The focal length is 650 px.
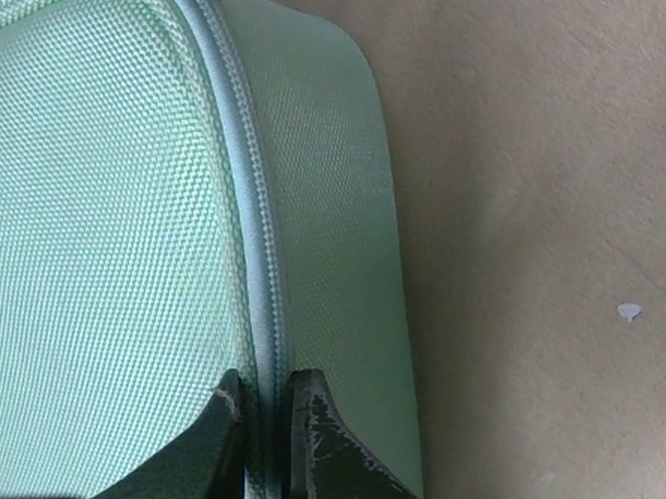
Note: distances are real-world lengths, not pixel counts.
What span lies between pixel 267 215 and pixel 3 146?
3.02 inches

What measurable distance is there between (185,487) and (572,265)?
13.8cm

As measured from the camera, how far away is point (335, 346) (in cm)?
16.2

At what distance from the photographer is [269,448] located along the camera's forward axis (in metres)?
0.097

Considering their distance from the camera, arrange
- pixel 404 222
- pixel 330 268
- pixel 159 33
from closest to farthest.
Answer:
pixel 159 33, pixel 330 268, pixel 404 222

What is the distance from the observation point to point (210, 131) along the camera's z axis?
133mm

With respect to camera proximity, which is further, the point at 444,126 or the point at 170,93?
the point at 444,126

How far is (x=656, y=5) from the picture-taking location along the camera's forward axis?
0.547 ft

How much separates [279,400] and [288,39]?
8.9cm

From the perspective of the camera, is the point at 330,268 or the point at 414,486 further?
the point at 414,486

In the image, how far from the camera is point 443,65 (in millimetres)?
195

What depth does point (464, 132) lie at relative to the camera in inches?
7.64

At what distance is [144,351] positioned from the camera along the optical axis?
15.1 cm

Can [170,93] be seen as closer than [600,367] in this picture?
Yes

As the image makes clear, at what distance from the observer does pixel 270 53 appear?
0.489ft

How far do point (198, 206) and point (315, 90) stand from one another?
4.8 cm

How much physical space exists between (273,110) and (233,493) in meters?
0.091

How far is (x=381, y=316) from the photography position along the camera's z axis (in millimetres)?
187

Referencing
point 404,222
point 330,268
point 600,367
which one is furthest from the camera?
point 404,222

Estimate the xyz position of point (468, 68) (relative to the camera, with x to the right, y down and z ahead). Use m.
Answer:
(0.039, -0.053, 0.191)

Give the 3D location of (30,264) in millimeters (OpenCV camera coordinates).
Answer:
(-79, 4, 165)

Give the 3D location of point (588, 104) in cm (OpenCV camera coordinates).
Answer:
(6.9, -3.9, 17.7)

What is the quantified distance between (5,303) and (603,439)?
17.3cm
